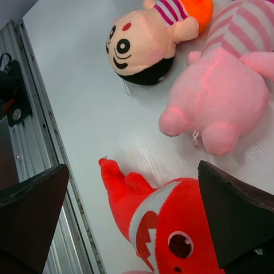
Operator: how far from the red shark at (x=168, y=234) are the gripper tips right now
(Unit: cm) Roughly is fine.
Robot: 9 centimetres from the fingertips.
